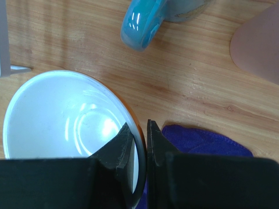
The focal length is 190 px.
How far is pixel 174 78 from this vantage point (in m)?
0.23

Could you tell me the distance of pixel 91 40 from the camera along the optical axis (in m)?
0.23

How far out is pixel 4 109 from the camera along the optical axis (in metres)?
0.26

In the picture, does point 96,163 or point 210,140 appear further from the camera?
point 210,140

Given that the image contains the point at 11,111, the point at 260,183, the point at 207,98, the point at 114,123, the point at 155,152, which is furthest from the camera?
the point at 207,98

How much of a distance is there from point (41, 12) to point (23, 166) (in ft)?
0.80

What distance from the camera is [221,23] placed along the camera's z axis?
0.21m

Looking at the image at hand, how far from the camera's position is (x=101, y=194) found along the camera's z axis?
0.128ft

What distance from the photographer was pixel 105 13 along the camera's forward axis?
217 millimetres

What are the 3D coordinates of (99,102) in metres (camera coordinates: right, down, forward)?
(-0.035, -0.002, 0.163)

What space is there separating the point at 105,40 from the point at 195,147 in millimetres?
173

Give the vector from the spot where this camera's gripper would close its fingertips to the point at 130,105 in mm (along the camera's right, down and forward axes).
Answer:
(-11, -15, 93)

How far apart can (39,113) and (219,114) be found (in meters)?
0.20

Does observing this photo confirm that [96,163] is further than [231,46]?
No

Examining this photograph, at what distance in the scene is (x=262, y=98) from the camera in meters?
0.23

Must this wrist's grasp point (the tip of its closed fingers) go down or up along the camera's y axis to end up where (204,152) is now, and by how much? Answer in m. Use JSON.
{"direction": "down", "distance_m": 0.046}

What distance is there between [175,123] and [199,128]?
0.104 ft

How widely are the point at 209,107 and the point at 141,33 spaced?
14.8 cm

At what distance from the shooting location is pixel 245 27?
0.589 ft

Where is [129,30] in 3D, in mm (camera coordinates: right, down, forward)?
(-7, -51, 129)

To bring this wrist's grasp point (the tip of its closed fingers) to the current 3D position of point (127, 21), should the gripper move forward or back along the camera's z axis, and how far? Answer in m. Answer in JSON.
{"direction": "back", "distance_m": 0.023}

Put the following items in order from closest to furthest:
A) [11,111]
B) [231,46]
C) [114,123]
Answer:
[11,111] → [114,123] → [231,46]

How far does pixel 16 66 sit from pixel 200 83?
232 millimetres

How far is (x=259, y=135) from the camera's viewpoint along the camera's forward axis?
0.24 meters

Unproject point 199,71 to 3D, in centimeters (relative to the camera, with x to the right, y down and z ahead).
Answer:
(7.3, -4.0, 22.6)

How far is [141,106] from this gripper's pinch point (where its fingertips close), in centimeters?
9.3

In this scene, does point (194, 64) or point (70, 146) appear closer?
point (70, 146)
